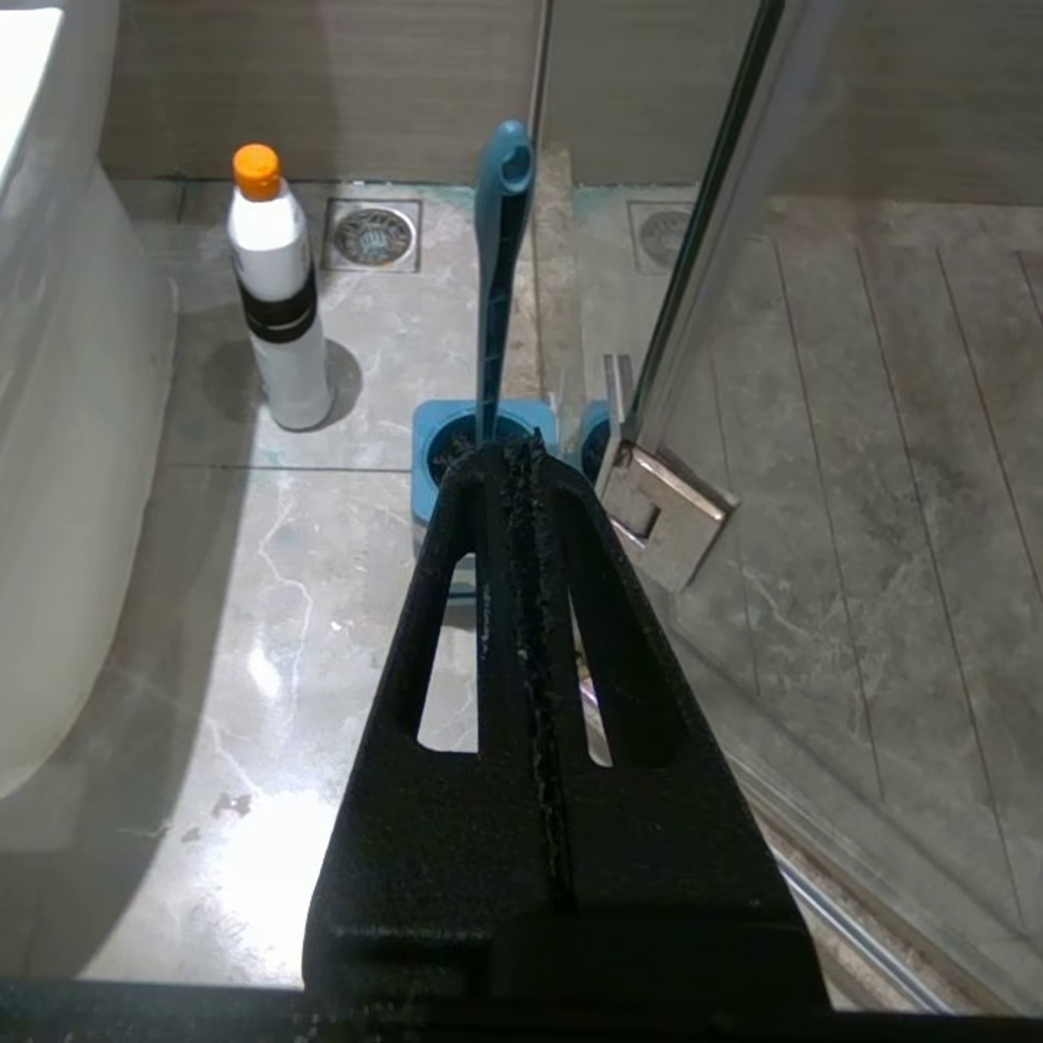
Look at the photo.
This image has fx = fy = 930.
Prompt: I'm curious how wide the cleaner at (273, 255) is. I need it in inches.
Response: 2 inches

